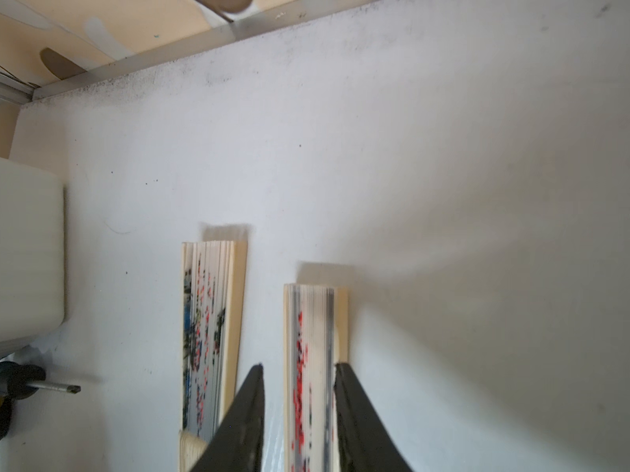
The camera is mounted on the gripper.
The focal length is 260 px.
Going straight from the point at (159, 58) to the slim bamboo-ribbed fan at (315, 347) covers 262 millimeters.
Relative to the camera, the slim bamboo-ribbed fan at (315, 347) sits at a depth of 128 millimeters.
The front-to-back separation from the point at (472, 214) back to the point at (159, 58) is 115 millimeters.
